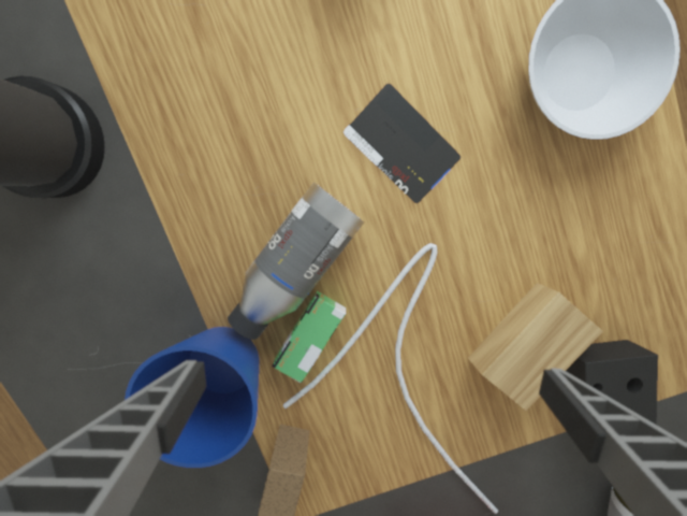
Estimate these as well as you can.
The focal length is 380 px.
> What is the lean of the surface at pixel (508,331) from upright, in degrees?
0°.
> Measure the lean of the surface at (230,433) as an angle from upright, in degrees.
10°.
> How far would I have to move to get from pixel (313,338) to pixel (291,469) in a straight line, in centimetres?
10.2 cm.
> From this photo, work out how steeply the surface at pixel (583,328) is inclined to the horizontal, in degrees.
0°.
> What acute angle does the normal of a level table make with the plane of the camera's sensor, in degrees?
81°.
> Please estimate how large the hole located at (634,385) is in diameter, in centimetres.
1.4 cm.
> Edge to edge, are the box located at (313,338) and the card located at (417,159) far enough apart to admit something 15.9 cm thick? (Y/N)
N.
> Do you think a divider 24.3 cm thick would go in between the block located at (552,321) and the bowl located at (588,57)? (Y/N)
N.
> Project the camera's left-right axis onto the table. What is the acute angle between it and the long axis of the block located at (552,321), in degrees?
50°.
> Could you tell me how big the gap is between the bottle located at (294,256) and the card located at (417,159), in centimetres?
4.2 cm.
